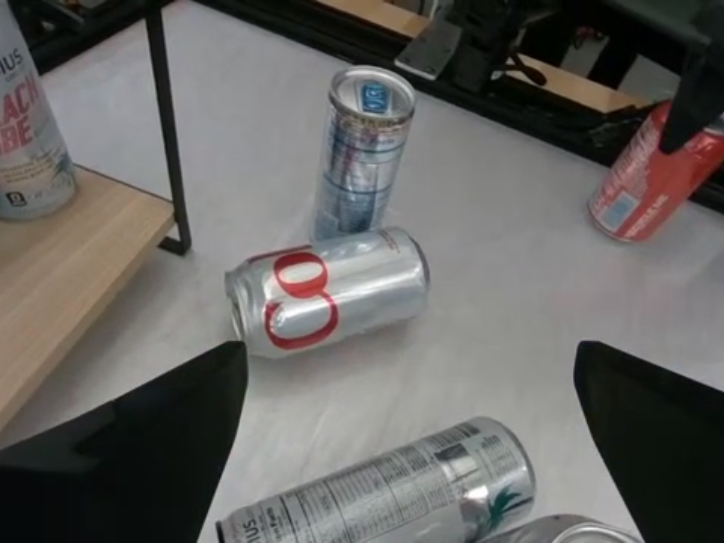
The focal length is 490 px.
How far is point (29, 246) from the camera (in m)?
0.287
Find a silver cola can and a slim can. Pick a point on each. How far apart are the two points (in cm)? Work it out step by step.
Silver cola can: at (329, 294), depth ≈ 28.7 cm
Slim can: at (365, 144), depth ≈ 29.3 cm
Difference in the image plane ≈ 9.3 cm
Depth difference = 29.3 - 28.7 = 0.6 cm
Straight-line distance = √(difference in the image plane² + depth difference²) = √(9.3² + 0.6²) = 9.3 cm
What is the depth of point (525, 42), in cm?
79.1
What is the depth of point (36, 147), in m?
0.268
